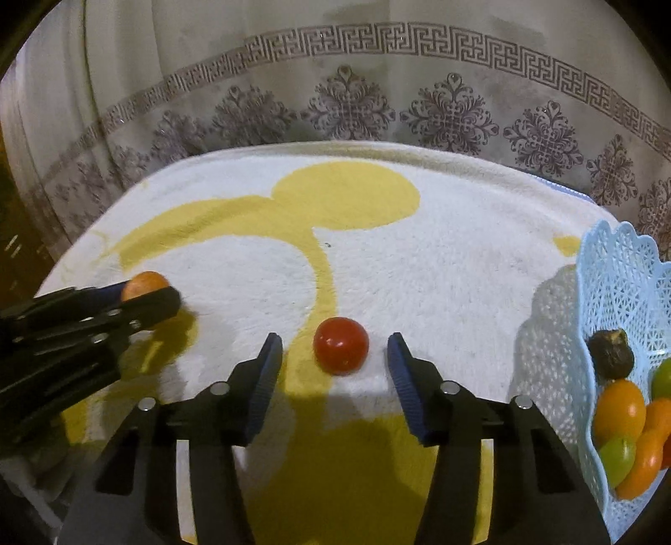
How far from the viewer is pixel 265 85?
0.979 ft

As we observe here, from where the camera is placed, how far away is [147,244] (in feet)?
0.692

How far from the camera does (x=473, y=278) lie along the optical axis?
15.2 centimetres

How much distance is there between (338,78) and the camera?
0.289 m

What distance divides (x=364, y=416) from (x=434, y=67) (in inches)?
14.65

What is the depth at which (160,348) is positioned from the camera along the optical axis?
144 mm

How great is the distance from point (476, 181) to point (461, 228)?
90 mm

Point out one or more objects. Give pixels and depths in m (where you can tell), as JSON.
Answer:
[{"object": "wooden door", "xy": [13, 235]}, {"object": "red tomato", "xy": [341, 345], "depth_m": 0.115}, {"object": "light blue lattice basket", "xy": [617, 294]}]

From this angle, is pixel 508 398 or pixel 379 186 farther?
pixel 379 186

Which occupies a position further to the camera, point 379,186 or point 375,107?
point 375,107

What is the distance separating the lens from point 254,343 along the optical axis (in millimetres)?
143

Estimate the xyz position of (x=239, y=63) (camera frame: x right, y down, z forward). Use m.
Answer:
(-0.152, -0.342, 0.290)

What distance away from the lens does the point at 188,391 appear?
124 millimetres

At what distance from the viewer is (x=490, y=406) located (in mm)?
68

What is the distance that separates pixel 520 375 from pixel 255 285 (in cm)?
17.5

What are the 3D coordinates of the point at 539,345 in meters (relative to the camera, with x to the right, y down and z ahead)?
(0.120, 0.041, 0.111)

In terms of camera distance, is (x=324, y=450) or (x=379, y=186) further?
(x=379, y=186)

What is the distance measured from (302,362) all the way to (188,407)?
75 mm
